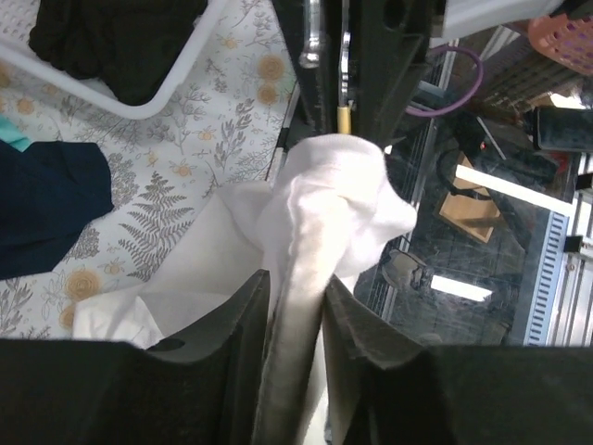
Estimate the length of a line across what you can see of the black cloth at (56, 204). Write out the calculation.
Real size: about 15.3 cm
Edges: (56, 142), (56, 264)
Size in the image = 264 - 142 = 122 px
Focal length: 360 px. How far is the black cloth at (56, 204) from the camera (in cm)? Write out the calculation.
Distance = focal length * real size / size in the image = 360 * 15.3 / 122 = 45.1 cm
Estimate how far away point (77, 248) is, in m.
0.456
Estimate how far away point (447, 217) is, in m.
0.564
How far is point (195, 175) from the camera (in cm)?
49.1
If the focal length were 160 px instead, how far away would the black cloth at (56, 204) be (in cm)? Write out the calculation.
Distance = focal length * real size / size in the image = 160 * 15.3 / 122 = 20.1 cm
